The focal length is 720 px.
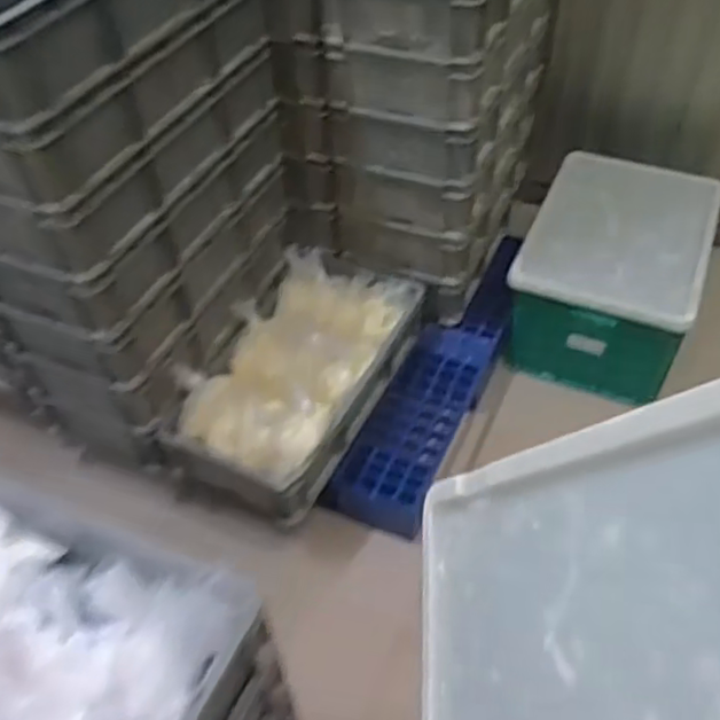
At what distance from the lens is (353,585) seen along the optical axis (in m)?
1.70

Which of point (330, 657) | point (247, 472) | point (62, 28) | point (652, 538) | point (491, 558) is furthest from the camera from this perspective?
point (330, 657)

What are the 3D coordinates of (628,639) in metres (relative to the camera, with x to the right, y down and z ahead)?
(0.180, 0.186, 0.483)

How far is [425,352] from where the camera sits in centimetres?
195.2

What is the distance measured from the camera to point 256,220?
1.73 metres

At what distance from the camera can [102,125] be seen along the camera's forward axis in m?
1.16

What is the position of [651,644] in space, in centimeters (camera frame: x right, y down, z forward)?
(18.6, 18.2, 46.2)

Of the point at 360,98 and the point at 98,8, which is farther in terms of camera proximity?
the point at 360,98

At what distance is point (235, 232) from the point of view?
65.41 inches

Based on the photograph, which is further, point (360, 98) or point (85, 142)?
point (360, 98)

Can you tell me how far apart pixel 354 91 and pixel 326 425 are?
29.46 inches

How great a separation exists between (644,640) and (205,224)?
1.28m

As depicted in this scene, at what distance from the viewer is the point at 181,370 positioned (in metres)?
1.51

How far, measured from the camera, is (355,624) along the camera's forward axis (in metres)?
1.69

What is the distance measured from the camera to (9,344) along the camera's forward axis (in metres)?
1.56

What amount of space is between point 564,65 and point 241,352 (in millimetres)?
1482

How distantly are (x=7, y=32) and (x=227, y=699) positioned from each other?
896mm

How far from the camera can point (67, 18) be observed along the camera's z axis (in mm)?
1039

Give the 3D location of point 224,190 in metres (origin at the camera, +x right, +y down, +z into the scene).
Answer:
(-0.296, -0.369, 1.577)

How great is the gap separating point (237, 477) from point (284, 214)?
2.410 ft

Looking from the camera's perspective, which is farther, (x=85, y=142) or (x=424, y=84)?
(x=424, y=84)

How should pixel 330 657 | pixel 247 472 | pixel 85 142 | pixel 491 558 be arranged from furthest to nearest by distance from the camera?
pixel 330 657 → pixel 247 472 → pixel 85 142 → pixel 491 558

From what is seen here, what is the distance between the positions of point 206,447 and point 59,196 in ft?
1.98
